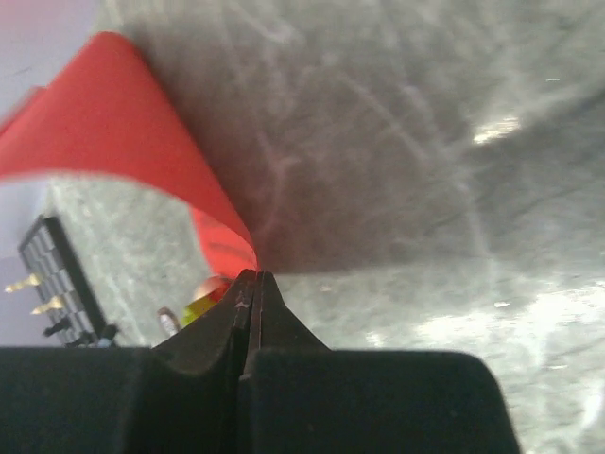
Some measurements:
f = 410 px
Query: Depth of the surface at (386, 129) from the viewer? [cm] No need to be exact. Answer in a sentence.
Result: The depth of the surface at (386, 129) is 18cm.
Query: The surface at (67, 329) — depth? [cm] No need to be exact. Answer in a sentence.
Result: The surface at (67, 329) lies at roughly 70cm from the camera.
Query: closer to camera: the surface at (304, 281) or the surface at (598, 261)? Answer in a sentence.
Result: Between the surface at (304, 281) and the surface at (598, 261), the one that comes first in depth is the surface at (598, 261).
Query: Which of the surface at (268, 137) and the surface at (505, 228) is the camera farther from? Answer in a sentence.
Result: Between the surface at (268, 137) and the surface at (505, 228), the object deeper in the scene is the surface at (268, 137).
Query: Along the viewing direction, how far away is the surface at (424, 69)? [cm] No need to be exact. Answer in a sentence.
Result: The camera sees the surface at (424, 69) at a depth of 16cm.
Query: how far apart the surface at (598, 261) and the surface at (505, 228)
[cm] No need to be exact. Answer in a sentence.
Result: Measured in 3D, the distance from the surface at (598, 261) to the surface at (505, 228) is 3cm.
